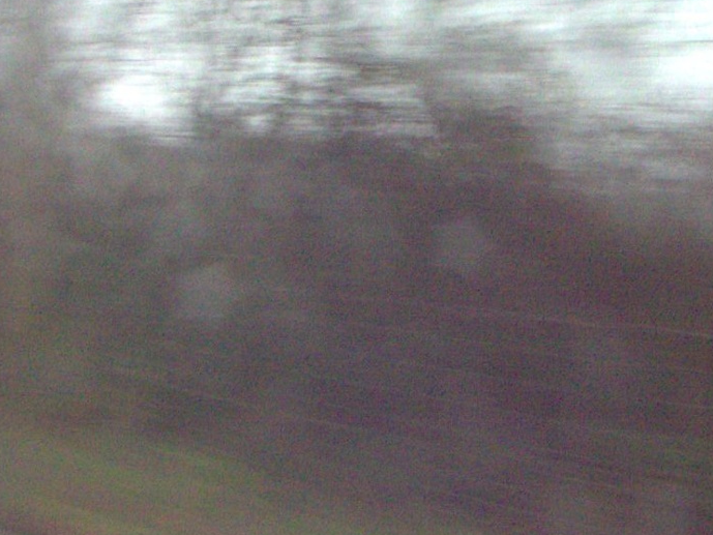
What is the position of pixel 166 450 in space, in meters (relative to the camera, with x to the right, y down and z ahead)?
(-1.81, 1.69, 9.78)

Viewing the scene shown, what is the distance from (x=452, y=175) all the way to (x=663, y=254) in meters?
1.88

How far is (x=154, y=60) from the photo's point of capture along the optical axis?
1686 centimetres

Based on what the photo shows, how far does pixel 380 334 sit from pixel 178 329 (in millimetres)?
3146

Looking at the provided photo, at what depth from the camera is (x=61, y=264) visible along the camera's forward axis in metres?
13.2

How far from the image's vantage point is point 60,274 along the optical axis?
13260 millimetres

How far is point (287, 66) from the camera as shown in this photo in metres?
8.41

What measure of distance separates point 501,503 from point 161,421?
4007 mm

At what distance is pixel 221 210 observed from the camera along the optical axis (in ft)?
32.6

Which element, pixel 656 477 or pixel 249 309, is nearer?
pixel 656 477

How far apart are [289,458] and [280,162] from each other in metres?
2.60

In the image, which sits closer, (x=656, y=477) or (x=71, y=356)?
(x=656, y=477)

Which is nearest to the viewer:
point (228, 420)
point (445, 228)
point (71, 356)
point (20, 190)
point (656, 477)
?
point (656, 477)

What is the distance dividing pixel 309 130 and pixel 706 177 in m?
3.55

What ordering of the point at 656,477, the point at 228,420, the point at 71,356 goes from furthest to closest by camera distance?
the point at 71,356, the point at 228,420, the point at 656,477

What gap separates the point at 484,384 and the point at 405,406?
0.99 m

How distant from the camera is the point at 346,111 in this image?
912 cm

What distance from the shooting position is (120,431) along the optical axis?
410 inches

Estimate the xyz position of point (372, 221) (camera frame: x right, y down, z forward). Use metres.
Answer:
(0.13, -0.34, 8.07)

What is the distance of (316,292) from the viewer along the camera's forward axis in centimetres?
1001

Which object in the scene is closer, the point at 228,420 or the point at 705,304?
the point at 705,304

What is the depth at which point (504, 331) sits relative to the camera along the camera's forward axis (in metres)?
8.09

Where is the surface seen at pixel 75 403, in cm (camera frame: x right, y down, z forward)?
(-290, 135, 1065)
